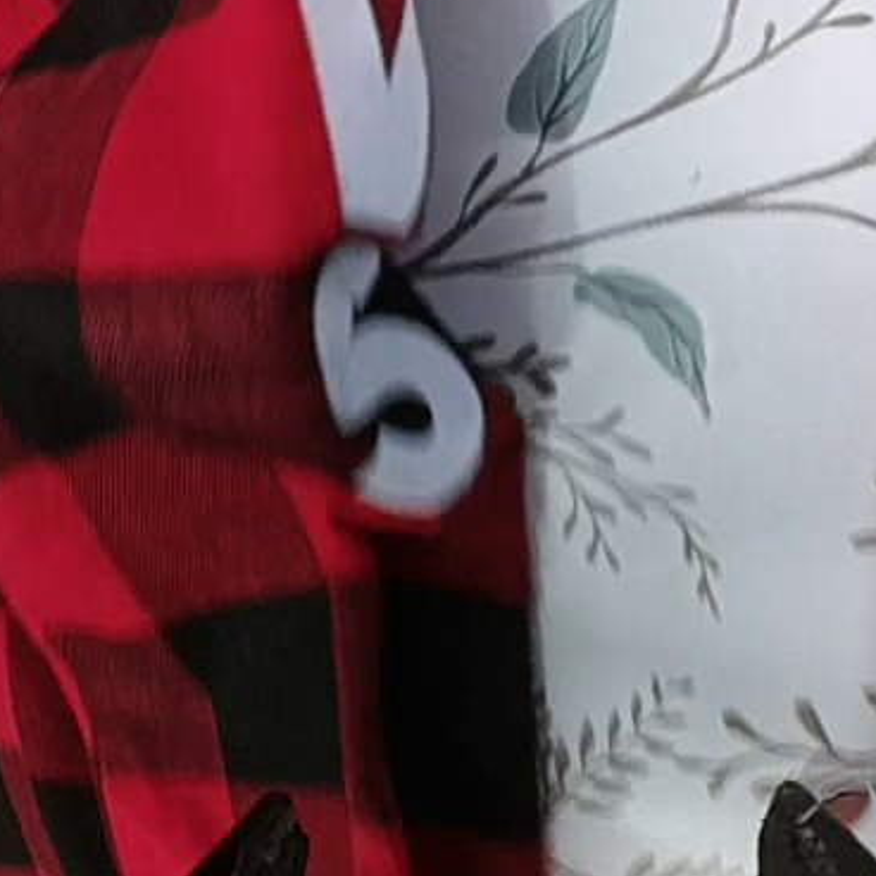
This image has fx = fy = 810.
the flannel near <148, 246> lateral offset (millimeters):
51 to the left
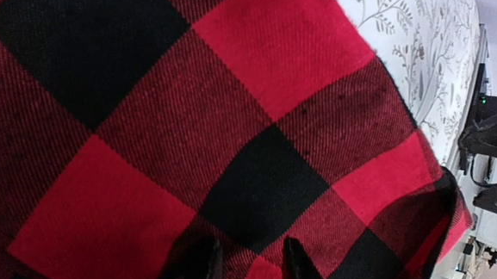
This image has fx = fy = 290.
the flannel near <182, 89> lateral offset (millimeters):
19 to the left
